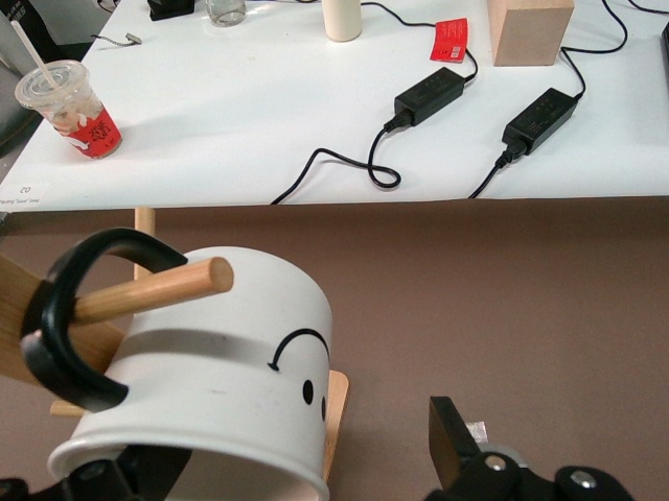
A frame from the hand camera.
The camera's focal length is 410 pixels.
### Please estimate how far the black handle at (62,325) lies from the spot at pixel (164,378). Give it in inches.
approximately 1.3 in

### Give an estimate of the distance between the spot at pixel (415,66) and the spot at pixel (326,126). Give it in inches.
approximately 7.6 in

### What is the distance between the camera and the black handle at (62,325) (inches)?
approximately 4.5 in

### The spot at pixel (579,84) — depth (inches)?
approximately 23.8 in

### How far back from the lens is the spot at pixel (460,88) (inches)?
approximately 23.7 in

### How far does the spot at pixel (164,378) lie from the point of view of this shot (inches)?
approximately 5.1 in

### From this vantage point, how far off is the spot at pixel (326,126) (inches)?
approximately 24.1 in

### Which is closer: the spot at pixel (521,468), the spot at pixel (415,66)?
the spot at pixel (521,468)

